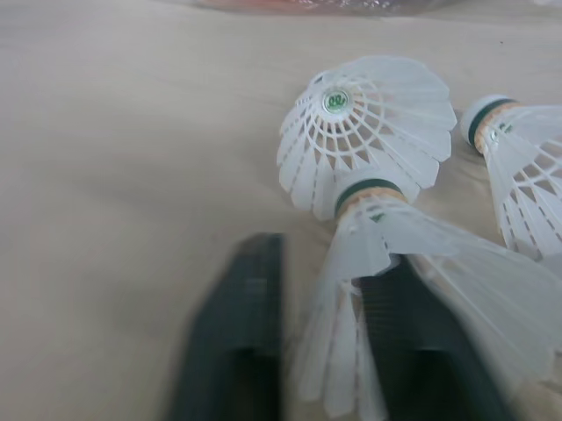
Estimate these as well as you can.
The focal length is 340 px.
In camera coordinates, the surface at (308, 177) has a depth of 14.2 centimetres.
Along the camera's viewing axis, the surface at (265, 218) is 13.7 centimetres out.
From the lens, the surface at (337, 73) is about 15.6 centimetres away.
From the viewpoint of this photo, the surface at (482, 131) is 15.3 centimetres away.
